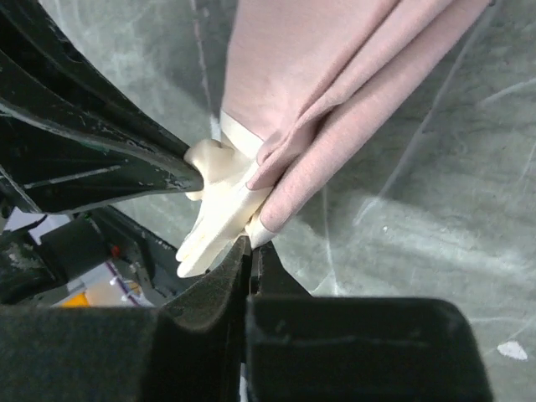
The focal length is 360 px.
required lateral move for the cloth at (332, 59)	Right.
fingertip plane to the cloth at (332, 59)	3.1 centimeters.
